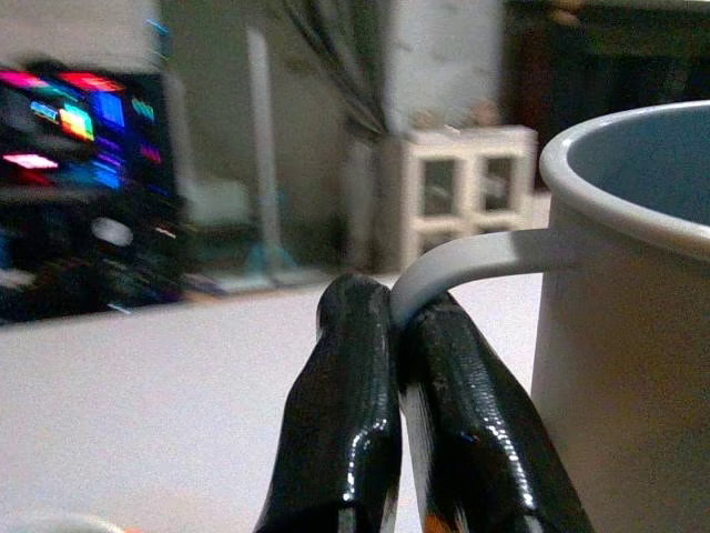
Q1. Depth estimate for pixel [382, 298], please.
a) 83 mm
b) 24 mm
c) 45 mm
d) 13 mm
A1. a) 83 mm

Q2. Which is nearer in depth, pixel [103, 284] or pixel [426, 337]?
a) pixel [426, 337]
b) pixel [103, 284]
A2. a) pixel [426, 337]

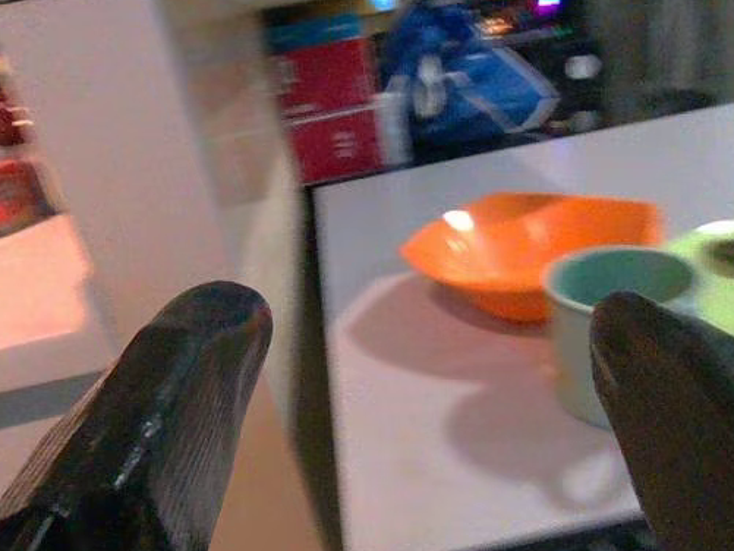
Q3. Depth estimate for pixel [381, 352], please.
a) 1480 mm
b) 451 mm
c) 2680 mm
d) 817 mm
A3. b) 451 mm

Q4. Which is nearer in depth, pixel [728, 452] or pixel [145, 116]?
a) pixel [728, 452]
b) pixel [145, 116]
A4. a) pixel [728, 452]

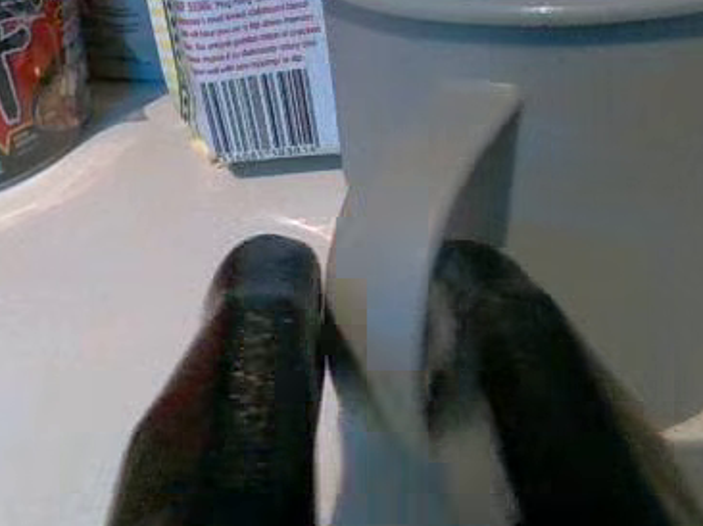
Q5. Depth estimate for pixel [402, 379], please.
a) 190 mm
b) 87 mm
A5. b) 87 mm

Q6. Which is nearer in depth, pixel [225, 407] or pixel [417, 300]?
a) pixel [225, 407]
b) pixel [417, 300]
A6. a) pixel [225, 407]

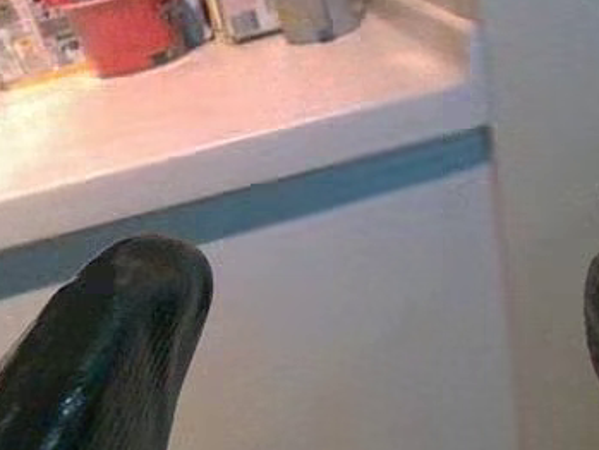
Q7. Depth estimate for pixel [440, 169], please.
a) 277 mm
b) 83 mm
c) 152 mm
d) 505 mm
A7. d) 505 mm

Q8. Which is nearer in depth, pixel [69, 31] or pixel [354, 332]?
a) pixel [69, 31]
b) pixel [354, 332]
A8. b) pixel [354, 332]

